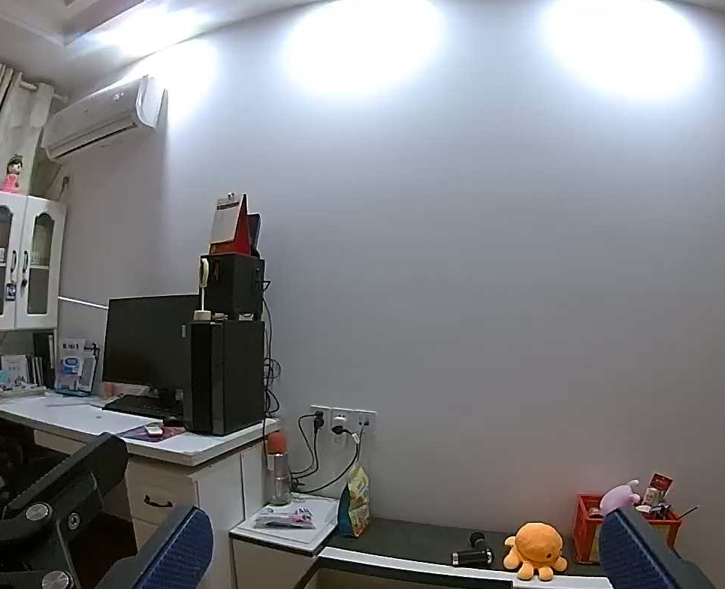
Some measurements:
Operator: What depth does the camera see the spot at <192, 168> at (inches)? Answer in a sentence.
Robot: The camera is separated from the spot at <192, 168> by 76.1 in.
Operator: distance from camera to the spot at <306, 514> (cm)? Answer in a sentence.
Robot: The spot at <306, 514> appears at a camera distance of 136.0 cm.
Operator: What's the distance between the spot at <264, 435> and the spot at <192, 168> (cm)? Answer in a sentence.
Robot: A straight line from the spot at <264, 435> to the spot at <192, 168> would be 120.2 cm long.
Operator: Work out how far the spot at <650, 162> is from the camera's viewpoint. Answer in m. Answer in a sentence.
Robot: The distance between the lens and the spot at <650, 162> is 1.370 m.
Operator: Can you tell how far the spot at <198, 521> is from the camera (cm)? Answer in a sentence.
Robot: From the viewpoint of this photo, the spot at <198, 521> is 9.8 cm away.
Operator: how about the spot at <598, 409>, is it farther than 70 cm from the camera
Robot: Yep
